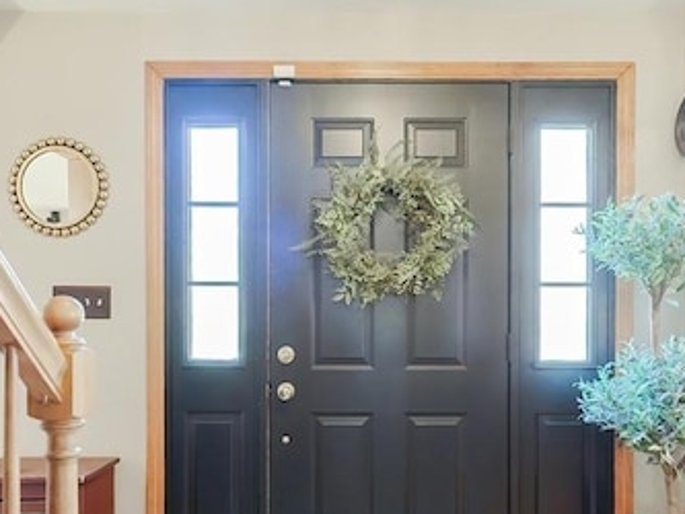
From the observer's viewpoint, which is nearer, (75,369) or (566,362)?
(75,369)

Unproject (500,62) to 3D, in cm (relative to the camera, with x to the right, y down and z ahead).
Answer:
(63, -76, 286)

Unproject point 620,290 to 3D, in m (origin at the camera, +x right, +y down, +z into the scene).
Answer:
(1.09, 0.14, 2.77)

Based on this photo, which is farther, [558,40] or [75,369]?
[558,40]

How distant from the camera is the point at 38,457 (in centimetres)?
272

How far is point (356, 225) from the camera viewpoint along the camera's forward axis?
2.73 m

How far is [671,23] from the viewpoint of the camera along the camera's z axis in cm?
286

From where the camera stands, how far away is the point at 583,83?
9.39 ft

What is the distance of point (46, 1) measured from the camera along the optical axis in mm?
2811

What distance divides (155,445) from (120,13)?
172 cm

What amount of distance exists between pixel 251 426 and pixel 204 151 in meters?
1.12

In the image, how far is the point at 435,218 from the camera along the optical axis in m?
2.72

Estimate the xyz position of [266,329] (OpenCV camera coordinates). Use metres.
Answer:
(-0.30, 0.29, 2.78)

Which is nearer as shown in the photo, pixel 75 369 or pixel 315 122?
pixel 75 369

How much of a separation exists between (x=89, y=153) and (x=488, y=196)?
62.6 inches

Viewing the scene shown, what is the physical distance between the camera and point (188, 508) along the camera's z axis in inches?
108

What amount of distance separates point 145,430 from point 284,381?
591 mm

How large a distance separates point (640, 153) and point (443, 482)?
152cm

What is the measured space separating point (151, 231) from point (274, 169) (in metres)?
0.55

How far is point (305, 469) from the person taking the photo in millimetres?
2742

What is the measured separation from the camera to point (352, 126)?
9.37ft
